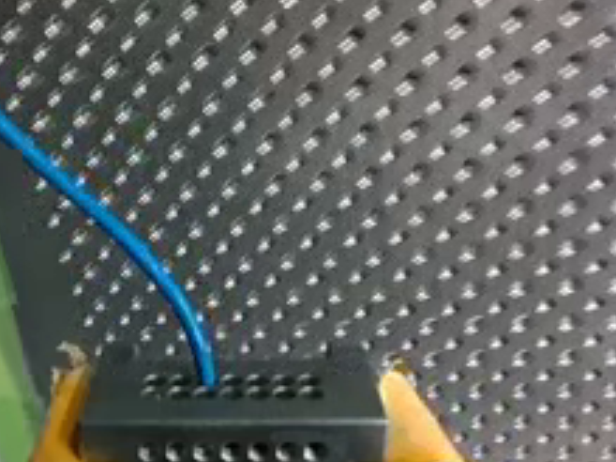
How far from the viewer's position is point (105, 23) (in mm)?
349

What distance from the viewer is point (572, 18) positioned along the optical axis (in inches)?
13.03

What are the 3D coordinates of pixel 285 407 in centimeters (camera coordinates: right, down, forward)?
(-0.3, 2.4, 11.3)

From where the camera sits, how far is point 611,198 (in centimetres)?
36.2

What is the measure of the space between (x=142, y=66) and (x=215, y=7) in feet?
0.134

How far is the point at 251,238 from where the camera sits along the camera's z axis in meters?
0.390

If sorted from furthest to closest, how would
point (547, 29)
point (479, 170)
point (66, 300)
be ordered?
1. point (66, 300)
2. point (479, 170)
3. point (547, 29)

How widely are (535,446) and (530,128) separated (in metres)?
0.172

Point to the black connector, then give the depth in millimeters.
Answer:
(232, 423), 109 millimeters

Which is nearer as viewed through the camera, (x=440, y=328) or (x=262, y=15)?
(x=262, y=15)

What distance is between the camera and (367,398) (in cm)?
11.6

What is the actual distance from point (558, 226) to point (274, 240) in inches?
4.82

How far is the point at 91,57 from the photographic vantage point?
354 mm

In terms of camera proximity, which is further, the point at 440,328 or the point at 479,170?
the point at 440,328

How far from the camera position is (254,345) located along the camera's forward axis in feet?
1.387

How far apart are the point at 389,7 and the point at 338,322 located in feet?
0.494

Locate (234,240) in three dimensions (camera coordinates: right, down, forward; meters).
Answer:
(-0.034, 0.004, 0.392)

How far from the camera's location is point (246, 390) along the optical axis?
0.382 feet
